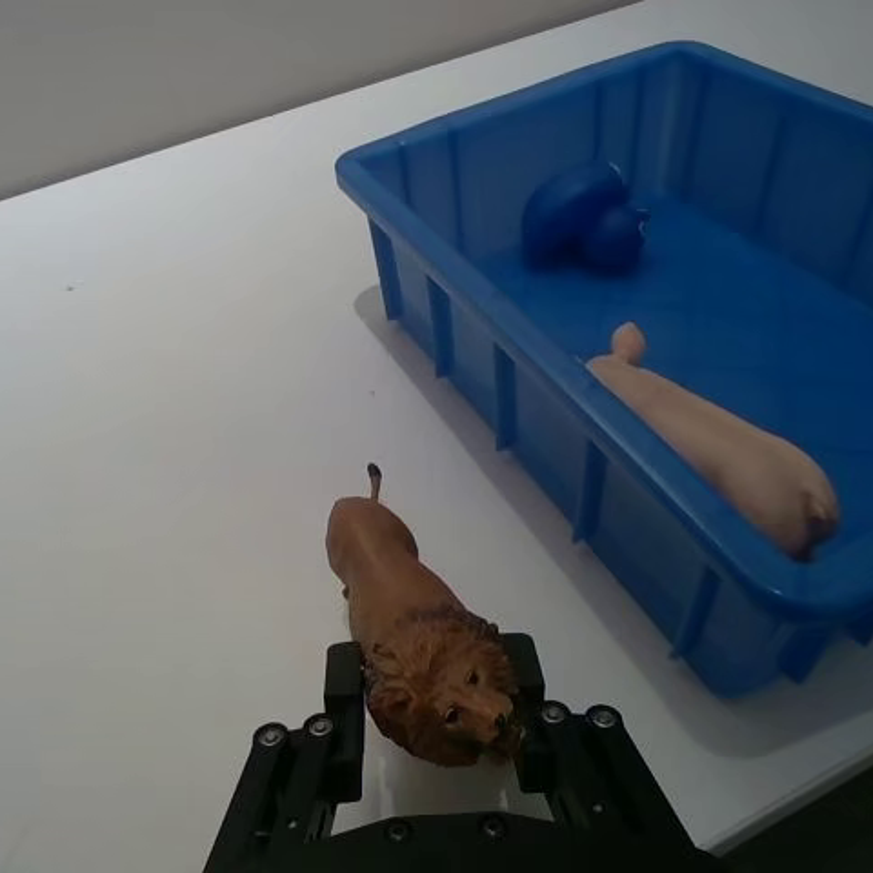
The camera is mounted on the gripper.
Not the length, the width: how wide is the blue toy?
[A] 10cm [B] 5cm [C] 39cm [D] 20cm
Answer: B
Based on this photo, what's the distance between the lion @ (417,626) and the box @ (537,419)?
[A] 5cm [B] 8cm
Answer: B
Pick the farther one: the pig or the blue toy.
[A] the pig [B] the blue toy
Answer: B
